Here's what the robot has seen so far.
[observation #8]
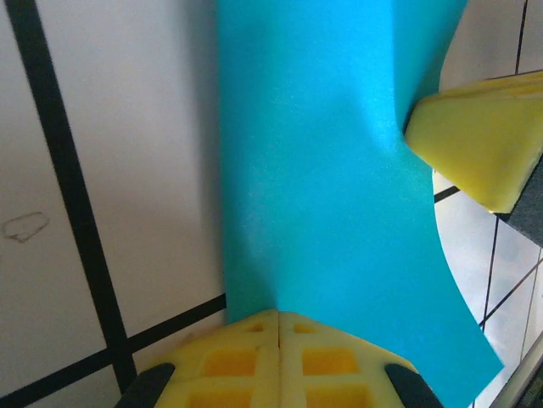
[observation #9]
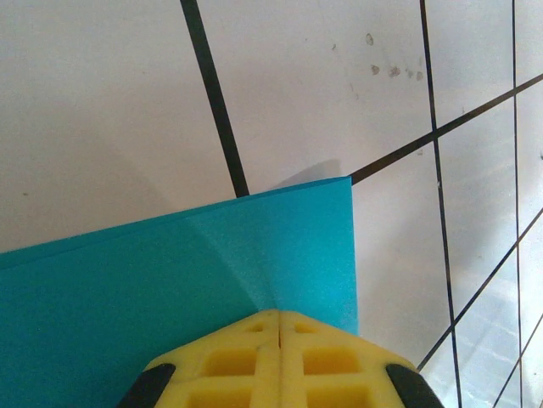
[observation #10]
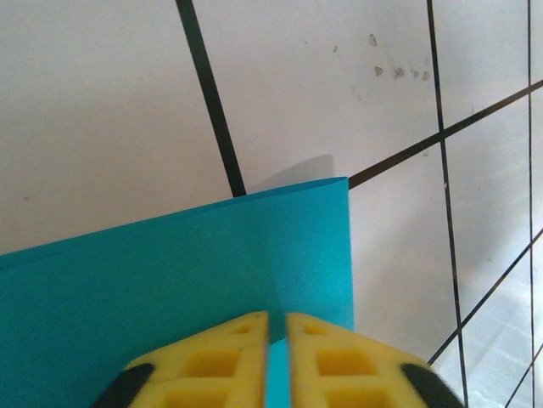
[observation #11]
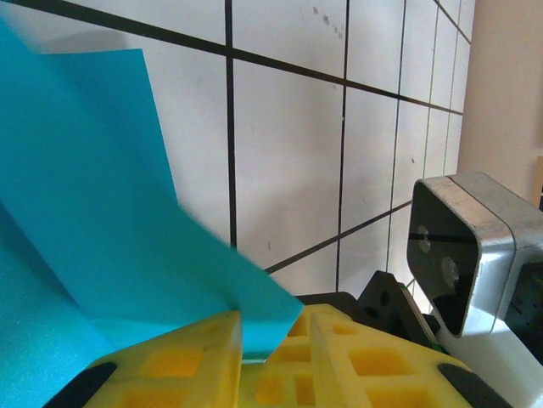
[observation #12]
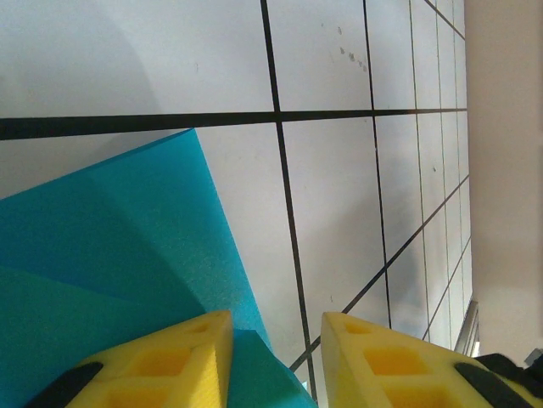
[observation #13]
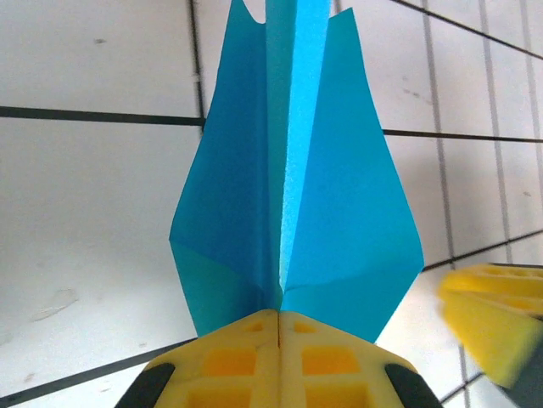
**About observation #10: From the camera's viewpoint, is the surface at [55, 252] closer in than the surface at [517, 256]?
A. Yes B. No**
A. Yes

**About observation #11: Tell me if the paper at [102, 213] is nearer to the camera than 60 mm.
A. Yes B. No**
B. No

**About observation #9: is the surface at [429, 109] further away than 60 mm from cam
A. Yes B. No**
A. Yes

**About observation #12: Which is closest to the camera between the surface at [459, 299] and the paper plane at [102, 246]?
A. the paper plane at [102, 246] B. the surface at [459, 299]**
A. the paper plane at [102, 246]

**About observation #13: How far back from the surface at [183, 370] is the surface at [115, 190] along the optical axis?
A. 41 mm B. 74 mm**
B. 74 mm

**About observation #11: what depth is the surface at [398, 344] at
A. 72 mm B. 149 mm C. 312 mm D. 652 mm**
A. 72 mm

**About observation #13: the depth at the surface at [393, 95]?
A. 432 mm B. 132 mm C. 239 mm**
C. 239 mm

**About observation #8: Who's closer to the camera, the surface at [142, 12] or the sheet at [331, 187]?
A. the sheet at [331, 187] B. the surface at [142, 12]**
B. the surface at [142, 12]

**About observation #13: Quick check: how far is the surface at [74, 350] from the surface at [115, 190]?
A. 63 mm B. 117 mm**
A. 63 mm

